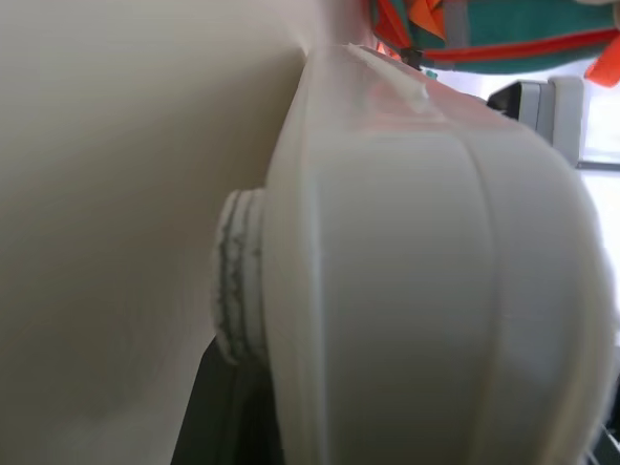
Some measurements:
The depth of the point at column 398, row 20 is 31.0 centimeters.
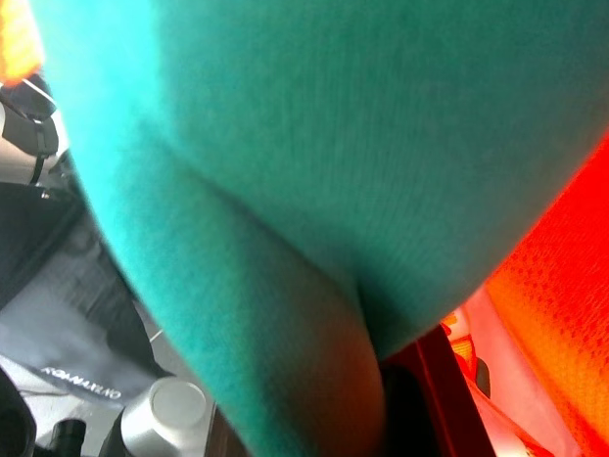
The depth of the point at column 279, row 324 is 5.3 centimeters.
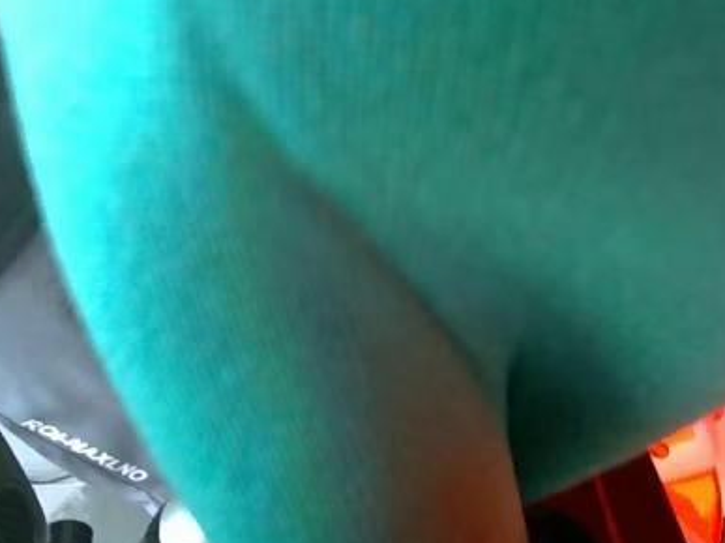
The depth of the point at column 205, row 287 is 5.4 centimeters.
